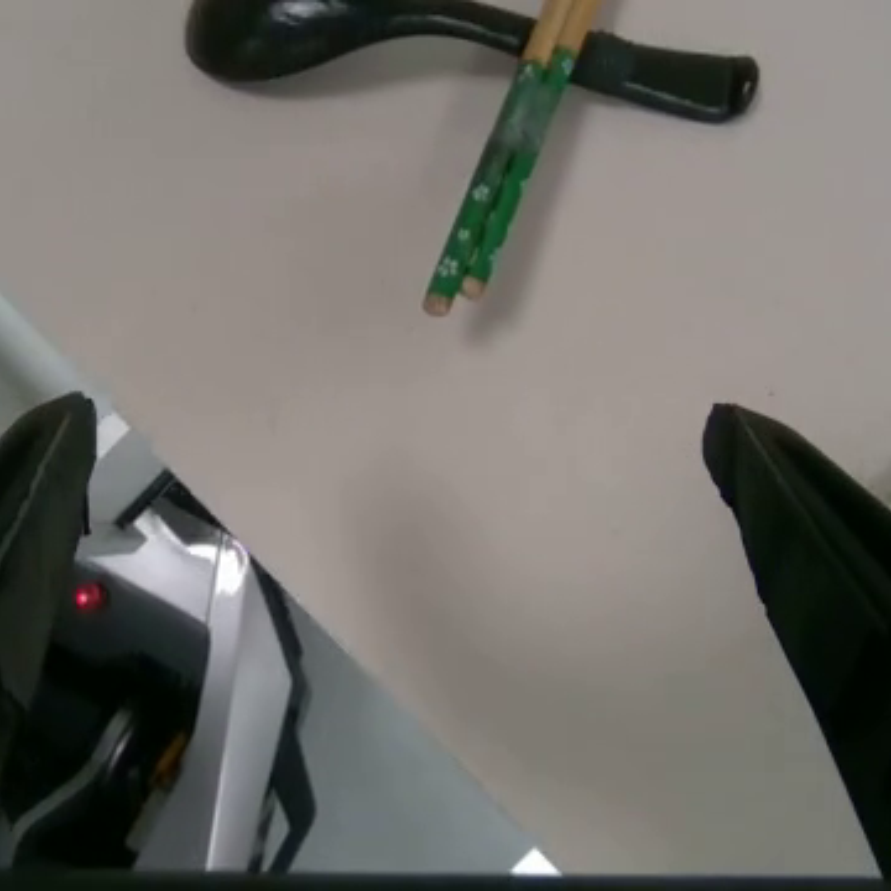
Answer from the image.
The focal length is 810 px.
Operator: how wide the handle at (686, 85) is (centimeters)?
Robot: 1.9 cm wide.
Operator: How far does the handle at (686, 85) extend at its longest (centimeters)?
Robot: 5.6 cm or so.
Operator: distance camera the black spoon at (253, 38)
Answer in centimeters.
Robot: I'd say 25.3 cm.
